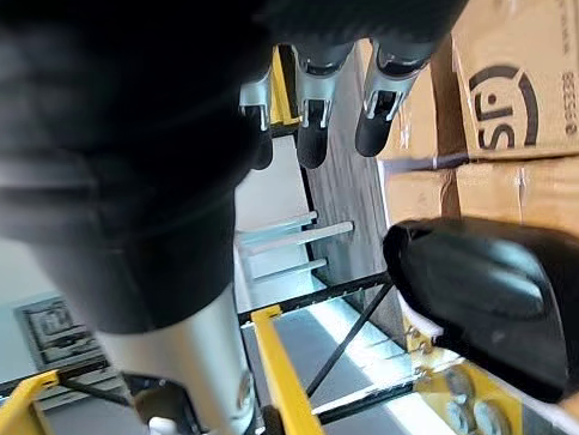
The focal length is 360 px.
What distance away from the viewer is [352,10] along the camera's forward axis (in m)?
0.077

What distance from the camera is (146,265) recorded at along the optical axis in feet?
0.211

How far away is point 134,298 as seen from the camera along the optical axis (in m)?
0.066

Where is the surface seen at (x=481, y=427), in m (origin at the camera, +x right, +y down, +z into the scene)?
(0.473, 0.515, 0.889)

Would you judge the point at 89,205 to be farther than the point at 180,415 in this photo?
No

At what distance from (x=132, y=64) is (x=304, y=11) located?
0.038 metres

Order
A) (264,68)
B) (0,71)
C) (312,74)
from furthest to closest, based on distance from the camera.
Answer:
1. (312,74)
2. (264,68)
3. (0,71)

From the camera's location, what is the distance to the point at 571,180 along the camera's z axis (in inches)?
13.05

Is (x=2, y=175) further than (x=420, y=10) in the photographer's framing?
No

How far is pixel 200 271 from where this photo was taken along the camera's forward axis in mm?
72

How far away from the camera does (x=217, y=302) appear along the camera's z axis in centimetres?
7.8

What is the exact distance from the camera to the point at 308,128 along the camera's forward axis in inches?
7.34

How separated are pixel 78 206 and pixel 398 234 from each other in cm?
55.7

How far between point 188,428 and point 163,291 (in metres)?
0.037

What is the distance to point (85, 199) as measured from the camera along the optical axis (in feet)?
0.182

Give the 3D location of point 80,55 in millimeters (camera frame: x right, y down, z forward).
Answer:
(-26, -20, 45)

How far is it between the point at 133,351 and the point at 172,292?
1.7 centimetres

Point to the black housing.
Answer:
[499,298]
